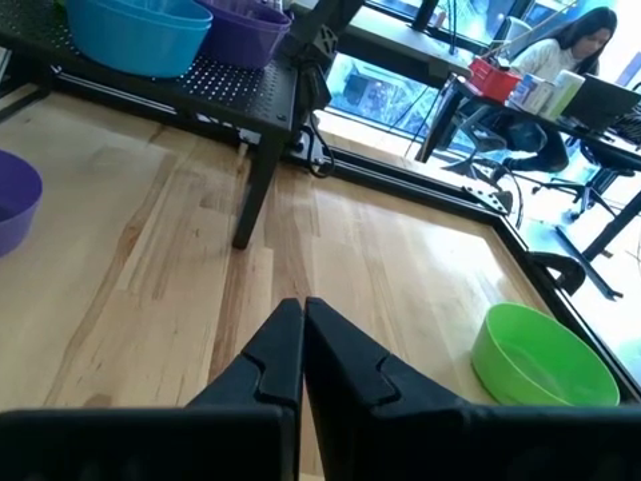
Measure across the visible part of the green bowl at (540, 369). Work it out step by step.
Actual span: about 11.5 cm
Opposite edges: (472, 353), (596, 356)
Apparent span = sqrt((596 - 472)^2 + (356 - 353)^2) = 124 px
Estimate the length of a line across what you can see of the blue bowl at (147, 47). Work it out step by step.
Actual span: about 9.7 cm
Opposite edges: (70, 28), (195, 53)
Apparent span = sqrt((195 - 70)^2 + (53 - 28)^2) = 127 px
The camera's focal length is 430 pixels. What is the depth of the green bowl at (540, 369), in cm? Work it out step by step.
Depth = focal length * actual span / apparent span = 430 * 11.5 / 124 = 39.9 cm
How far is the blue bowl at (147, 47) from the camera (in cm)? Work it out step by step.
Depth = focal length * actual span / apparent span = 430 * 9.7 / 127 = 32.8 cm
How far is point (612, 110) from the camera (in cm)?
225.5
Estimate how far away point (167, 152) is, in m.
0.548
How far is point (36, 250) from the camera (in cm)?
35.2
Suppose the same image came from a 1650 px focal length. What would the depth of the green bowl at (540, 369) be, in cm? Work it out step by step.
Depth = focal length * actual span / apparent span = 1650 * 11.5 / 124 = 153.0 cm
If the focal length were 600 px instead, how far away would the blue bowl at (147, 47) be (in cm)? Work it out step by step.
Depth = focal length * actual span / apparent span = 600 * 9.7 / 127 = 45.8 cm
